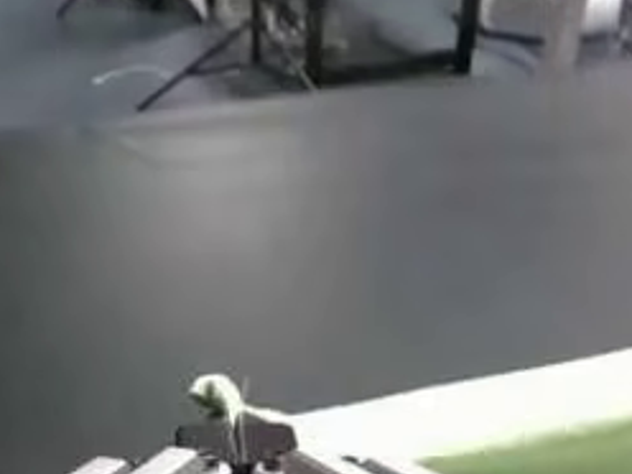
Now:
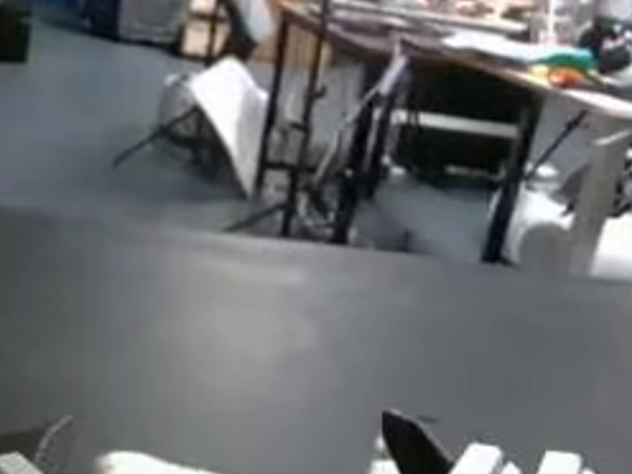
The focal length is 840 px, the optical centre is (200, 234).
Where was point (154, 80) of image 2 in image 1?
out of view
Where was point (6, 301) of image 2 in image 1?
[99, 244]
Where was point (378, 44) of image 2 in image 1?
out of view
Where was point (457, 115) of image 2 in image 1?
out of view
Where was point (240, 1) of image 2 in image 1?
out of view
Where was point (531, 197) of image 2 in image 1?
out of view
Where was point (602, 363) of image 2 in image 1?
out of view
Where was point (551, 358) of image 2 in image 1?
out of view
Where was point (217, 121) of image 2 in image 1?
out of view
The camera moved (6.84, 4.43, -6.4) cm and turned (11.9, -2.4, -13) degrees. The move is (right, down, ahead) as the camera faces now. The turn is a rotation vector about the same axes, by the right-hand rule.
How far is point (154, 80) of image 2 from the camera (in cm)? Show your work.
Match in image 1: out of view, so can't triangulate
Depth by eye ≈ 520.0 cm
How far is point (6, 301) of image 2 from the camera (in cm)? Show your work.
Match in image 1: (99, 244)
Lens distortion: small
Corrected for the turn = (99, 244) rotated by (-11.9, 2.4, 13) degrees = (113, 400)
Shift in x = 113 − 6 = 107 px
Pixels from centre = 113 − 200 = -87 px
Depth = (focal length × move right − pixels from centre × move ahead) / shift = (840 × 6.84 − (-87) × (-6.4)) / 107 = (5745.6 − 556.8) / 107 = 5188.8 / 107 = 48.5 cm
